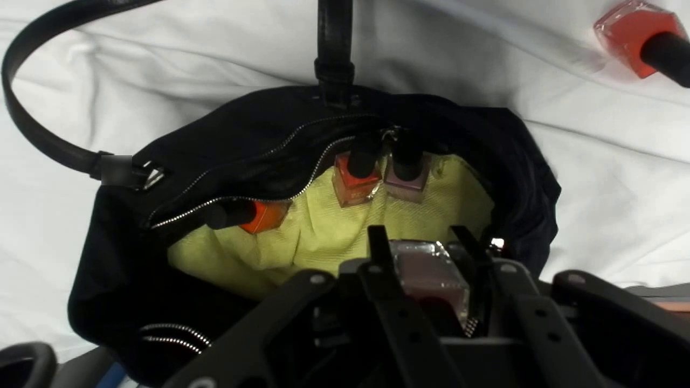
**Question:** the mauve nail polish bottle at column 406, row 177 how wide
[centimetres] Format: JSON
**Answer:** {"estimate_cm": 2.7}

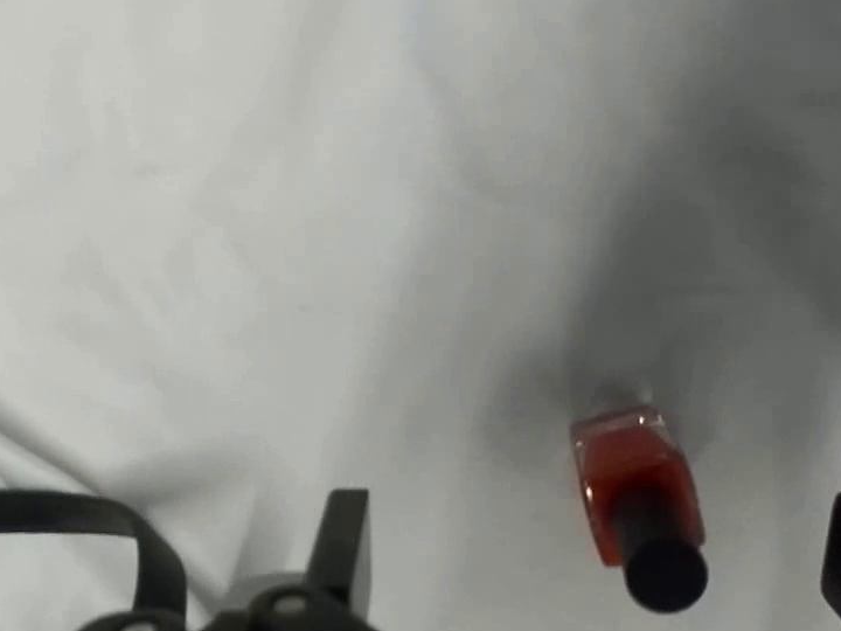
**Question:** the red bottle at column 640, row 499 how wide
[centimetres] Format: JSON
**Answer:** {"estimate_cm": 2.8}

